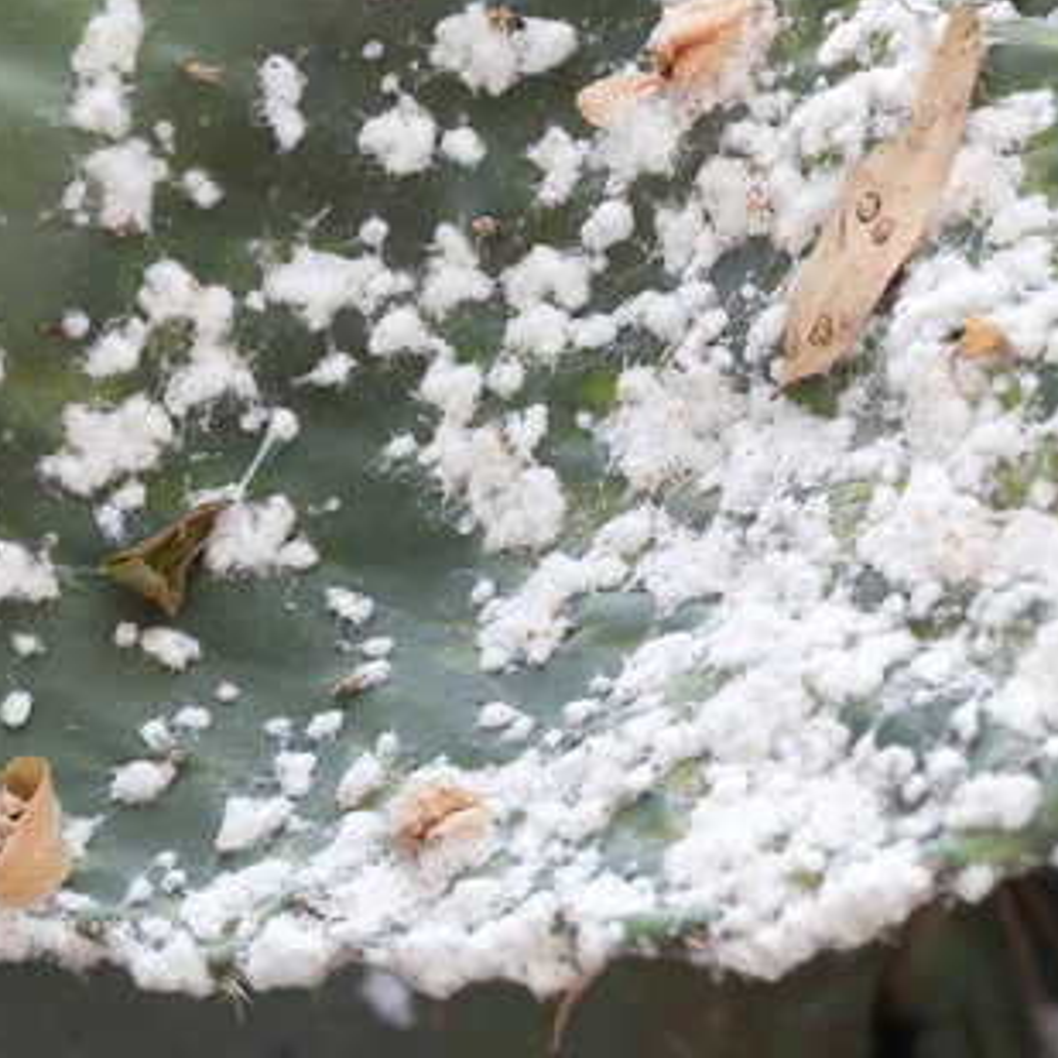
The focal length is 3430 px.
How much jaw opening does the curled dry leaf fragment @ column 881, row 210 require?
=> 12 mm.
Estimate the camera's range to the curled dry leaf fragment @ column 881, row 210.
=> 434 mm.
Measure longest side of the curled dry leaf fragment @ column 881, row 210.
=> 53 mm.
